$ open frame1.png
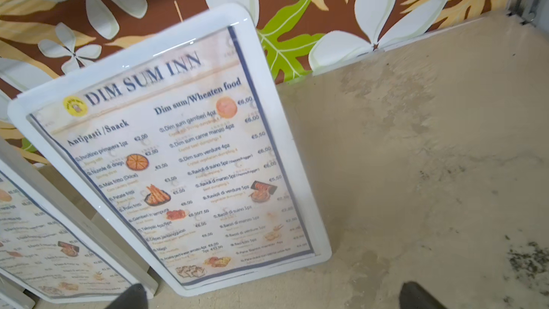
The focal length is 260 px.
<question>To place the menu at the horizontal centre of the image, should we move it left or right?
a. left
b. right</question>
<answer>b.</answer>
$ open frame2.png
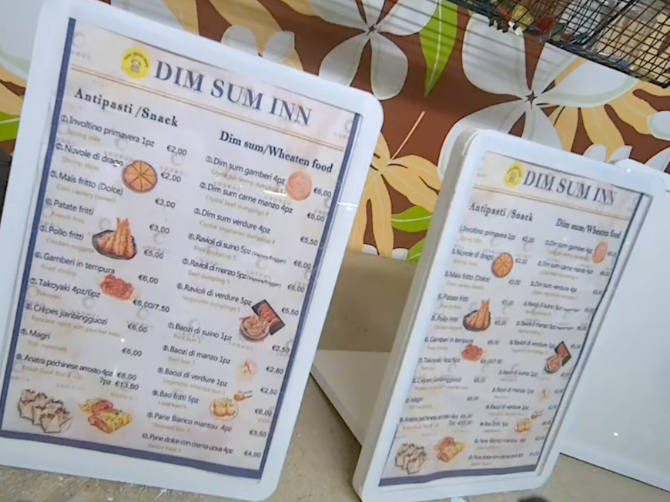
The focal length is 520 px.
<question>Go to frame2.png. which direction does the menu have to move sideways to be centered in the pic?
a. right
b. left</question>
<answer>b.</answer>
